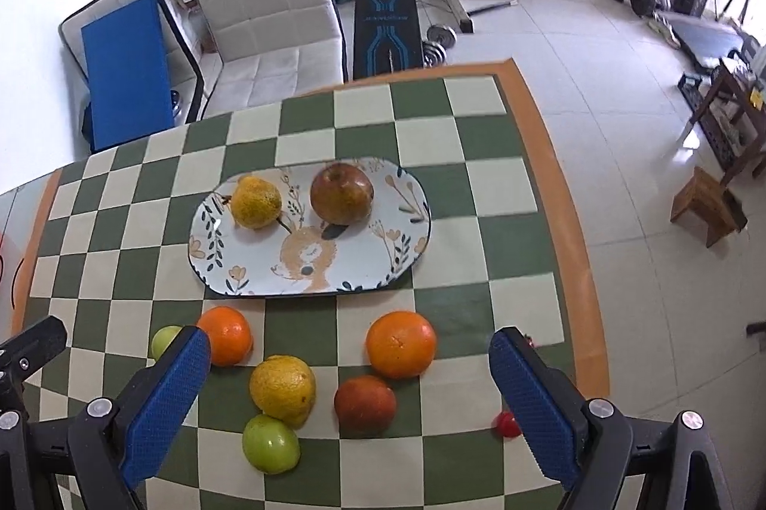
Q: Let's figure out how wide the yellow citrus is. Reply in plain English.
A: Around 5.9cm, I'd say.
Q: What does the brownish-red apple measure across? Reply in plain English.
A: I'd estimate 6.4cm.
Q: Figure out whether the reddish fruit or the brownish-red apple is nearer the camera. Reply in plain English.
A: The closer one is the reddish fruit.
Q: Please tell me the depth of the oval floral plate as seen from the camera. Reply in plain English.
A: It's about 39.8cm away.
